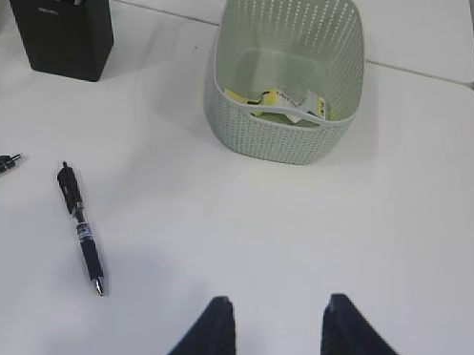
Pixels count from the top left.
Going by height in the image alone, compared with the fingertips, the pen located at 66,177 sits higher.
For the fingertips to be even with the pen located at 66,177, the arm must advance 33.6 centimetres.
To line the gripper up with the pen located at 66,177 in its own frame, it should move 19.8 centimetres left and 8.6 centimetres down.
